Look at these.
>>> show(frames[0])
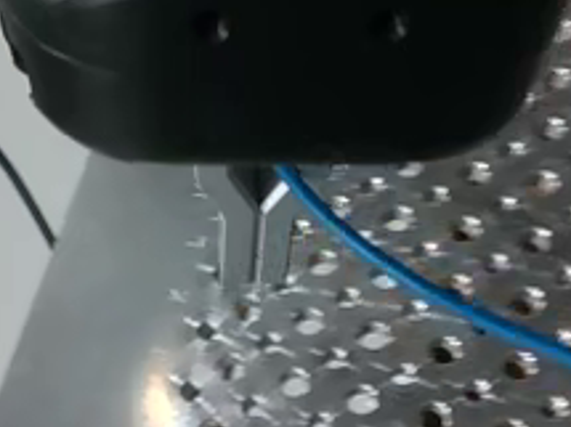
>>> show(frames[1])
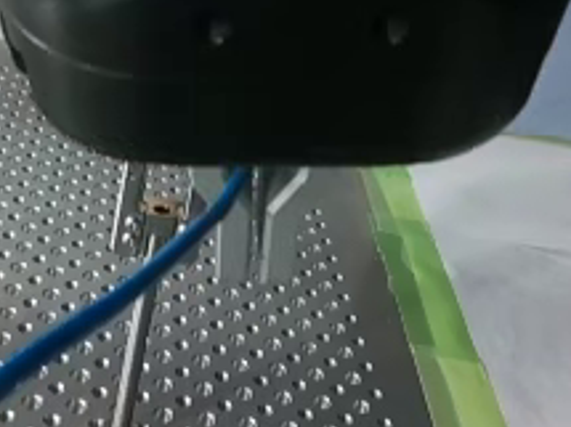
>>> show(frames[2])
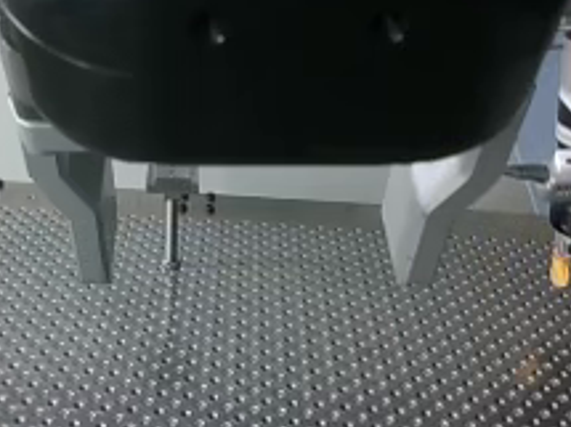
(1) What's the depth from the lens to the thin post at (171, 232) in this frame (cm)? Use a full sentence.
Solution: Measured from the camera, the thin post at (171, 232) is 75.5cm away.
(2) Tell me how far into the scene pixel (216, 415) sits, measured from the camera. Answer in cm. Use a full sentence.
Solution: Pixel (216, 415) is at a depth of 59.6cm.
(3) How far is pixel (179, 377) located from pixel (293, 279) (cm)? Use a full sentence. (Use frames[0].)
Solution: Pixel (293, 279) lies at a distance from pixel (179, 377) of about 4.8cm.
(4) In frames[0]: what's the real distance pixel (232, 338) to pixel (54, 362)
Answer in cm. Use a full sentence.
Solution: The distance from pixel (232, 338) to pixel (54, 362) is 5.9cm.
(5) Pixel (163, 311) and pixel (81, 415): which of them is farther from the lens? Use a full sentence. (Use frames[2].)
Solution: Between pixel (81, 415) and pixel (163, 311), the one that lies farther from the camera is pixel (163, 311).
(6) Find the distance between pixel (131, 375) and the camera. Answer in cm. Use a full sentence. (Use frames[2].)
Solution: From the lens, pixel (131, 375) is about 62.5cm away.
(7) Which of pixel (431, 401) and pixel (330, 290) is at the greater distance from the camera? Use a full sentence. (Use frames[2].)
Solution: As for pixel (431, 401) and pixel (330, 290), the farther away is pixel (330, 290).
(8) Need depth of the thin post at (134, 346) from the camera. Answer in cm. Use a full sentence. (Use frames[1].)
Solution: The estimated depth of the thin post at (134, 346) from the camera is 31.4cm.
